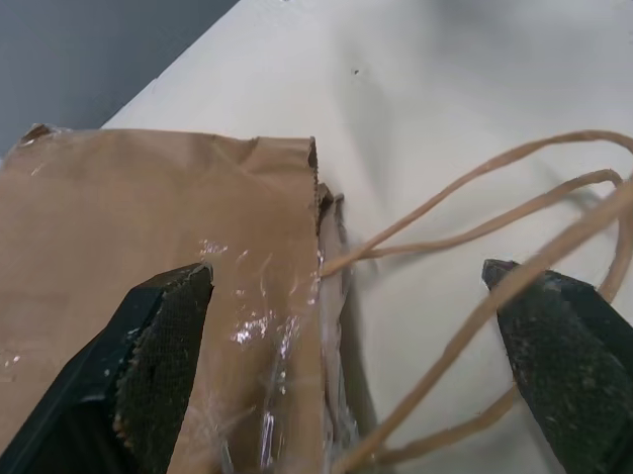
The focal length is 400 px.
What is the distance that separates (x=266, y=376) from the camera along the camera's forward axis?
0.109 metres

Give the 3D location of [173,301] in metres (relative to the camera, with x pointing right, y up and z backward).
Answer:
(-0.028, -0.012, -0.077)

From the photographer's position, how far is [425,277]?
137 millimetres

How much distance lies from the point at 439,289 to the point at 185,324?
0.083 metres

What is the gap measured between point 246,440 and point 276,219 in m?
0.071

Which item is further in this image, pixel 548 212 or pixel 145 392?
pixel 548 212

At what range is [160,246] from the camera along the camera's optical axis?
0.458 feet

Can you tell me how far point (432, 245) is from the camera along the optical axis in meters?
0.141

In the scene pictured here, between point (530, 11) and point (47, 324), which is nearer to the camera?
point (47, 324)

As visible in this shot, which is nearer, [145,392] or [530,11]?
[145,392]

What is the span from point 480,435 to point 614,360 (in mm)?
46

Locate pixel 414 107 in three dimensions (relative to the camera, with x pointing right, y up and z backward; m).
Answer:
(0.048, 0.063, -0.195)

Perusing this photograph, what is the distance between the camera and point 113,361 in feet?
0.201

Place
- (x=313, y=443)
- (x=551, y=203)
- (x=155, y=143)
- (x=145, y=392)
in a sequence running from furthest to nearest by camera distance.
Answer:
(x=155, y=143), (x=551, y=203), (x=313, y=443), (x=145, y=392)

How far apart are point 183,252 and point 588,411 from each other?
11.7 centimetres

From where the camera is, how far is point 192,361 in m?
0.086

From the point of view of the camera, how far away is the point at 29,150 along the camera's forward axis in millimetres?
160

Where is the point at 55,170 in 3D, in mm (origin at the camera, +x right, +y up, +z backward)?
(-103, 26, -157)

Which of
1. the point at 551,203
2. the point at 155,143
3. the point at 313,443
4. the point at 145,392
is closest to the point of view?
the point at 145,392

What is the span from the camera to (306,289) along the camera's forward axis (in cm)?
12.4

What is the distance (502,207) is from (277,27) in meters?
0.323

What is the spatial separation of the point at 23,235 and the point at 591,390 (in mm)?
171

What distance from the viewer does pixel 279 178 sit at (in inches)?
5.98
